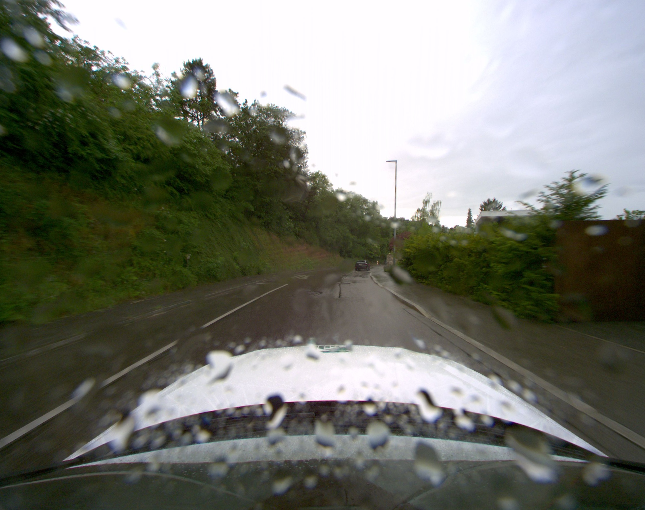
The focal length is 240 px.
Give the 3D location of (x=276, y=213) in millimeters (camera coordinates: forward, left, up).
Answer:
(27238, 5654, 4511)

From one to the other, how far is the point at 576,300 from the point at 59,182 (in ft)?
44.2

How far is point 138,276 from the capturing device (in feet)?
27.5

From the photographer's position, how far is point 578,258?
189 inches

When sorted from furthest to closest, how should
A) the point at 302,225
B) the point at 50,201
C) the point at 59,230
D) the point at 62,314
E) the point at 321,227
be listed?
the point at 321,227, the point at 302,225, the point at 50,201, the point at 59,230, the point at 62,314

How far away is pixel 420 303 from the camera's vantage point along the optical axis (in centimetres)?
701

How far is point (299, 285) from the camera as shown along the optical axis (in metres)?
12.9

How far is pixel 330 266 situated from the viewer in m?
42.2

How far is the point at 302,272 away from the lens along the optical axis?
83.6 ft

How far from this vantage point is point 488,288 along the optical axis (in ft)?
22.1

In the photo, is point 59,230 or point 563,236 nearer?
point 563,236

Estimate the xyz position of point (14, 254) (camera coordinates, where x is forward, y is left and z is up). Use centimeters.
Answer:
(546, 708, -2)

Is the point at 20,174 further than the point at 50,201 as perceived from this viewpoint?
No

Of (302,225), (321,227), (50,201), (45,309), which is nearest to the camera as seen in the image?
(45,309)

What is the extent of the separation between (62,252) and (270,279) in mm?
10389

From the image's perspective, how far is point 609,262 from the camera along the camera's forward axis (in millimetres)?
4646

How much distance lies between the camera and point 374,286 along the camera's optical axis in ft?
40.3

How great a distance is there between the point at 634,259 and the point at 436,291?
16.9 feet

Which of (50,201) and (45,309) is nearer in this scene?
(45,309)

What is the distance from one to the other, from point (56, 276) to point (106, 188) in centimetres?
344

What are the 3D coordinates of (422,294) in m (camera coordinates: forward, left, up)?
(8.54, -3.39, -1.42)

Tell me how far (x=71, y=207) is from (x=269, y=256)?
52.2 ft

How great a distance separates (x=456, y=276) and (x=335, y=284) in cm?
636
